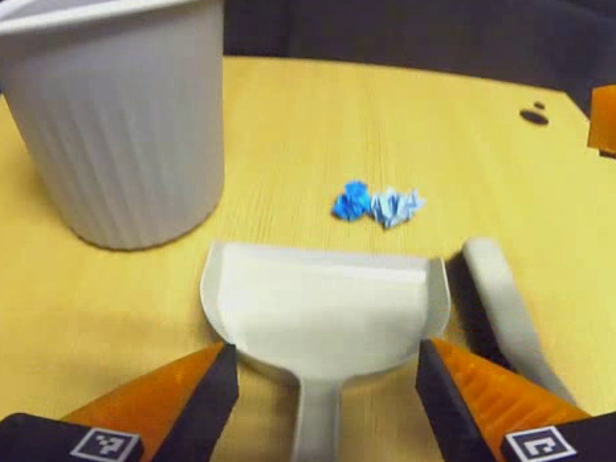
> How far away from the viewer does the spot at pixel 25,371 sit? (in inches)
10.2 in.
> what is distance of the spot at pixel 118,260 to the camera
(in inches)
That's 13.7 in.
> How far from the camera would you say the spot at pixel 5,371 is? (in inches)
Roughly 10.0 in.
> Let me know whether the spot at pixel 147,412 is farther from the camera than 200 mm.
nope
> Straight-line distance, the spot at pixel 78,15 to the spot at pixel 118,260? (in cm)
Approximately 24.1 cm.
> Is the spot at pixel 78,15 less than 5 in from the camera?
nope
